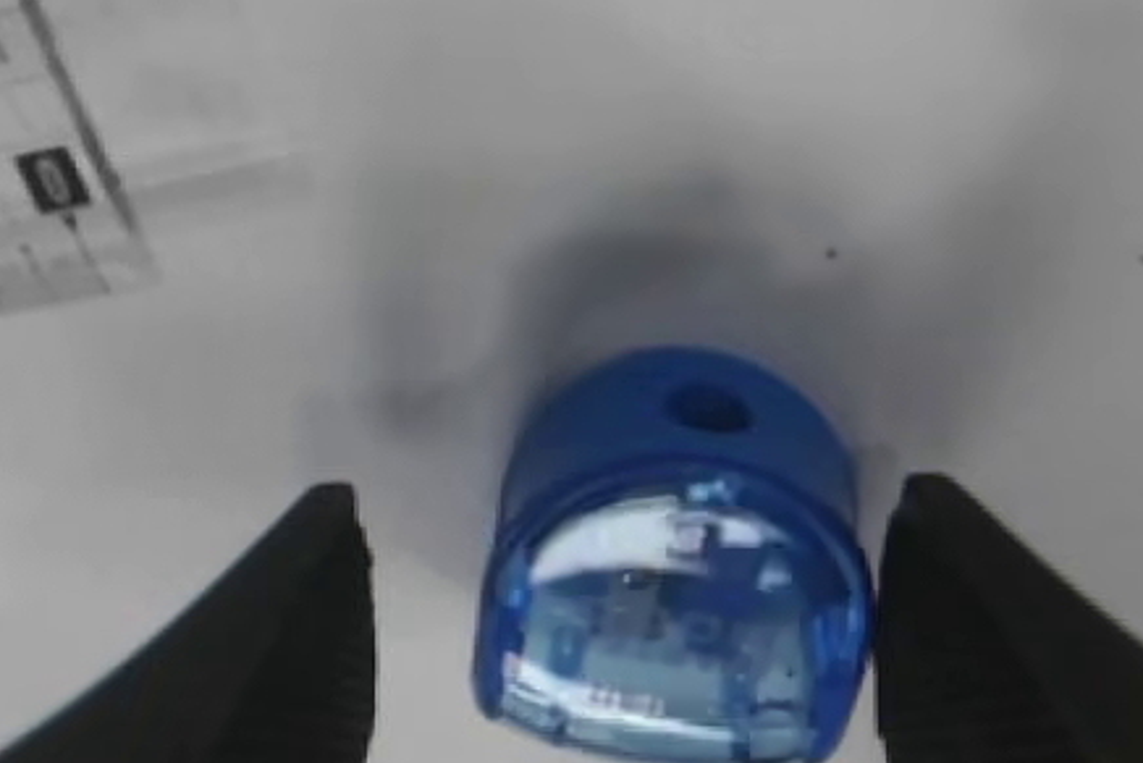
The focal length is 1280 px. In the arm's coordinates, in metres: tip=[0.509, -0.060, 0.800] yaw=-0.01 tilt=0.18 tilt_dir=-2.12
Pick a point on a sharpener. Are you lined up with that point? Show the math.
Sharpener: pixel (677, 567)
Going straight down, the gripper lands at: (617, 520)
Error right in the picture ≈ 0.006 m
Error up in the picture ≈ 0.001 m
Picture right, in the arm's axes = (cos(yaw), sin(yaw)) = (cos(-0.01), sin(-0.01)) = (1.000, -0.010)
Picture up, in the arm's axes = (-sin(yaw), cos(yaw)) = (0.010, 1.000)
Move = error right × picture right + error up × picture up = 0.006 × (1.000, -0.010) + 0.001 × (0.010, 1.000) = (0.006, 0.001) m
Goal = tip + move = (0.509, -0.060) + (0.006, 0.001) = (0.515, -0.059) m
Distance to move = √(0.006² + 0.001²) = 0.006 m
Lined up (within 0.02 m)? 0.006 < 0.02, so yes
